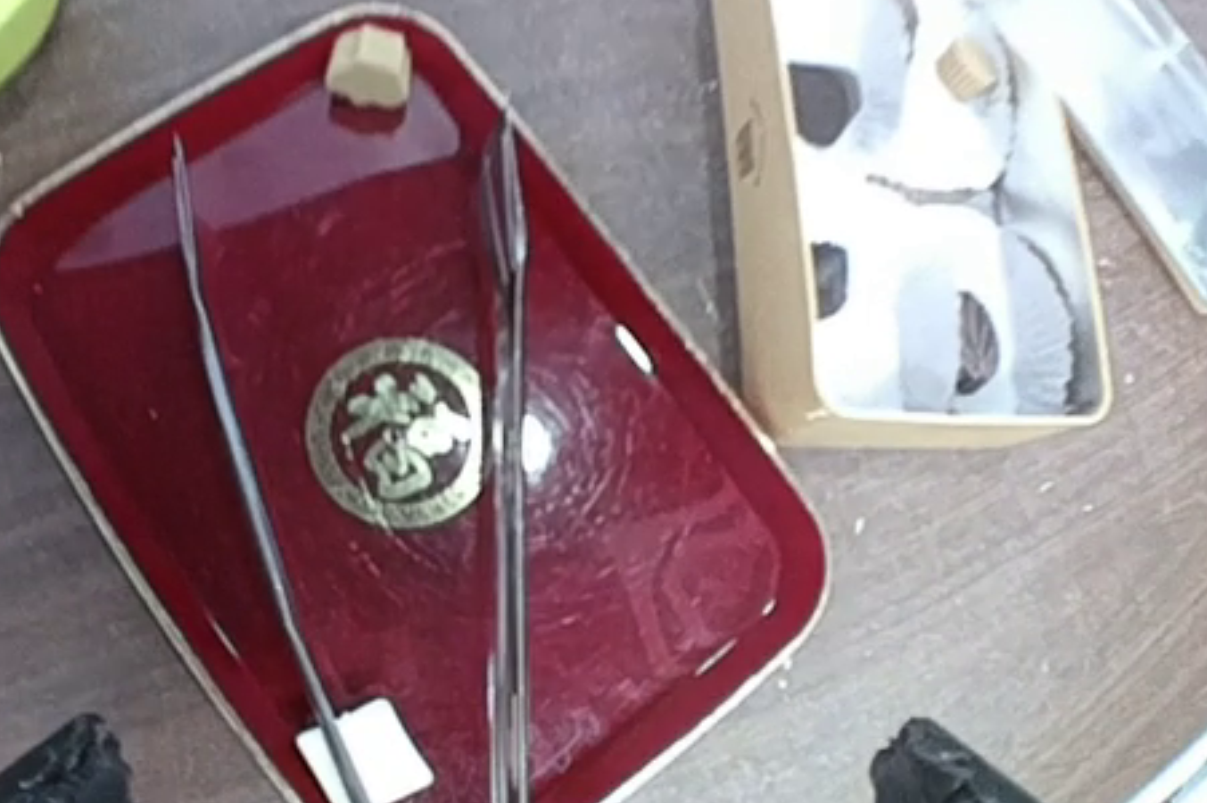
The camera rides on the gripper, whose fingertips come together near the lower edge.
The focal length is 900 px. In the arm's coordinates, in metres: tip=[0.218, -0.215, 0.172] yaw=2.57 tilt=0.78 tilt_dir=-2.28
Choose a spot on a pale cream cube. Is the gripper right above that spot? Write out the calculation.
Pale cream cube: at (370, 758)
Going straight down, the gripper lands at: (424, 689)
Gap right in the image ~ -0.016 m
Gap up in the image ~ -0.018 m
Image right, in the arm's axes = (cos(yaw), sin(yaw)) = (cos(2.57), sin(2.57)) = (-0.841, 0.541)
Image up, in the arm's axes = (-sin(yaw), cos(yaw)) = (-0.541, -0.841)
Move = gap right * image right + gap up * image up = -0.016 * (-0.841, 0.541) + (-0.018) * (-0.541, -0.841) = (0.023, 0.006) m
New position = tip + move = (0.218, -0.215) + (0.023, 0.006) = (0.241, -0.209) m
Length of the move = sqrt(0.023**2 + 0.006**2) = 0.024 m
Lined up (within 0.02 m)? 0.024 >= 0.02, so no
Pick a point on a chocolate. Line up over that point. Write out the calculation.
Chocolate: at (822, 105)
Going straight down, the gripper lands at: (424, 689)
Gap right in the image ~ 0.131 m
Gap up in the image ~ 0.189 m
Image right, in the arm's axes = (cos(yaw), sin(yaw)) = (cos(2.57), sin(2.57)) = (-0.841, 0.541)
Image up, in the arm's axes = (-sin(yaw), cos(yaw)) = (-0.541, -0.841)
Move = gap right * image right + gap up * image up = 0.131 * (-0.841, 0.541) + 0.189 * (-0.541, -0.841) = (-0.212, -0.088) m
New position = tip + move = (0.218, -0.215) + (-0.212, -0.088) = (0.006, -0.303) m
Length of the move = sqrt((-0.212)**2 + (-0.088)**2) = 0.230 m
Lined up to begin with (within 0.02 m)? 0.230 >= 0.02, so no
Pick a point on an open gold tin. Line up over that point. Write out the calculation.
Open gold tin: at (756, 223)
Going straight down, the gripper lands at: (424, 689)
Gap right in the image ~ 0.099 m
Gap up in the image ~ 0.141 m
Image right, in the arm's axes = (cos(yaw), sin(yaw)) = (cos(2.57), sin(2.57)) = (-0.841, 0.541)
Image up, in the arm's axes = (-sin(yaw), cos(yaw)) = (-0.541, -0.841)
Move = gap right * image right + gap up * image up = 0.099 * (-0.841, 0.541) + 0.141 * (-0.541, -0.841) = (-0.160, -0.065) m
New position = tip + move = (0.218, -0.215) + (-0.160, -0.065) = (0.058, -0.280) m
Length of the move = sqrt((-0.160)**2 + (-0.065)**2) = 0.173 m
Lined up to begin with (within 0.02 m)? 0.173 >= 0.02, so no
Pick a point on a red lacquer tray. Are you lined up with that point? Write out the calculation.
Red lacquer tray: at (151, 343)
Going straight down, the gripper lands at: (424, 689)
Gap right in the image ~ -0.086 m
Gap up in the image ~ 0.096 m
Image right, in the arm's axes = (cos(yaw), sin(yaw)) = (cos(2.57), sin(2.57)) = (-0.841, 0.541)
Image up, in the arm's axes = (-sin(yaw), cos(yaw)) = (-0.541, -0.841)
Move = gap right * image right + gap up * image up = -0.086 * (-0.841, 0.541) + 0.096 * (-0.541, -0.841) = (0.020, -0.127) m
New position = tip + move = (0.218, -0.215) + (0.020, -0.127) = (0.238, -0.342) m
Length of the move = sqrt(0.020**2 + (-0.127)**2) = 0.129 m
Lined up (within 0.02 m)? 0.129 >= 0.02, so no
